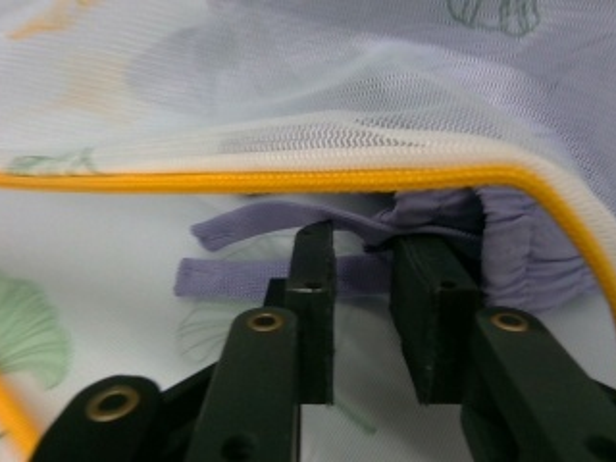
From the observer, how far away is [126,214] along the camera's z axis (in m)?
0.13

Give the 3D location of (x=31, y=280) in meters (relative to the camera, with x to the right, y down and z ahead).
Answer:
(-0.079, 0.014, 0.124)

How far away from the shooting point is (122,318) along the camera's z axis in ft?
0.38

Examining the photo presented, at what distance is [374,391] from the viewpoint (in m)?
0.09

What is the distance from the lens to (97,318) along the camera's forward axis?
11.7 centimetres

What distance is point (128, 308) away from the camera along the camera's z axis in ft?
0.39

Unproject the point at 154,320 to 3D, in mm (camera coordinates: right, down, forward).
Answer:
(-41, 24, 116)

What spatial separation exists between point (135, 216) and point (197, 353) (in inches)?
2.02

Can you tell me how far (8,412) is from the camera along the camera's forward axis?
0.10 m

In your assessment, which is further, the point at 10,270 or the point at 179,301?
the point at 10,270

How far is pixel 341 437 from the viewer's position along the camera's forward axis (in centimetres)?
9.4

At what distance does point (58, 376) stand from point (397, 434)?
86 millimetres

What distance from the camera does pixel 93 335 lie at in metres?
0.11

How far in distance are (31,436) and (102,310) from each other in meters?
0.03

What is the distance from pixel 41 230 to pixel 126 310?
0.138 feet
